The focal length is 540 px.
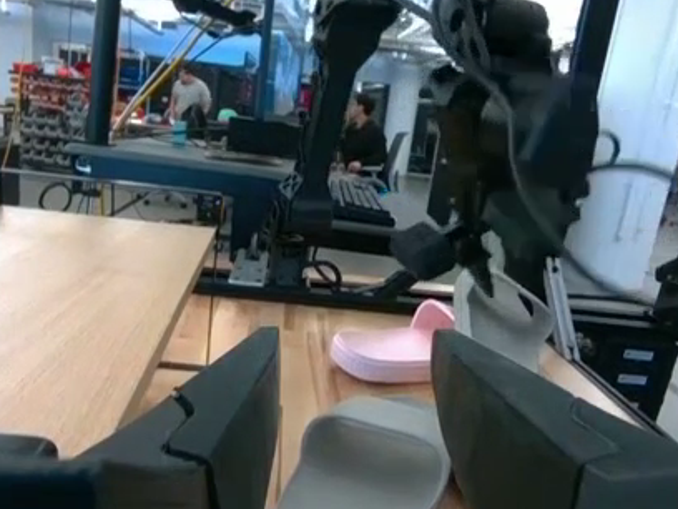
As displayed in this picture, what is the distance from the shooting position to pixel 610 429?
2.61 inches

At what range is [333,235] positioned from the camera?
0.772m

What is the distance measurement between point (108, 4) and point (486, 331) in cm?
73.2

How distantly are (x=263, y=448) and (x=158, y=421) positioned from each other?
0.079ft

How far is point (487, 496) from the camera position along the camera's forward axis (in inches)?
3.17

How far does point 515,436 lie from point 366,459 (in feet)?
0.986

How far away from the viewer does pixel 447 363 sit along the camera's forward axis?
3.71 inches

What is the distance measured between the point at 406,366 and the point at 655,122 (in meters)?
2.876

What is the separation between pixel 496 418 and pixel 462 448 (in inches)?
0.56

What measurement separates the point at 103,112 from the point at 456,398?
88.2 centimetres

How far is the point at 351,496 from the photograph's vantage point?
0.320 metres

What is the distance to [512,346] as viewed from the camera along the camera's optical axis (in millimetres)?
432

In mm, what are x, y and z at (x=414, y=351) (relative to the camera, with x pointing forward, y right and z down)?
(493, 68, 88)

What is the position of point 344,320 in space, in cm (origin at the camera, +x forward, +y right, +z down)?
(53.7, 0.5, 6.5)

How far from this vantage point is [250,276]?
0.605 metres

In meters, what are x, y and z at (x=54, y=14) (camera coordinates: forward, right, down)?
(3.332, -1.831, -1.544)

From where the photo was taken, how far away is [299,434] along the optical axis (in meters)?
0.366

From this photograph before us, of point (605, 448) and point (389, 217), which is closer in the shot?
point (605, 448)

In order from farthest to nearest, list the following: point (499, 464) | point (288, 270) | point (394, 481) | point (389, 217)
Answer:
point (389, 217)
point (288, 270)
point (394, 481)
point (499, 464)

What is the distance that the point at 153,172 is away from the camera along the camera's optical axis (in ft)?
2.642

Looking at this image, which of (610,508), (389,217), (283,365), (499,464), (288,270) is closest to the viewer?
(610,508)

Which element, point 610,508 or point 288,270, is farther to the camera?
point 288,270

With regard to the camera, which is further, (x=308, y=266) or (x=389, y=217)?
(x=389, y=217)
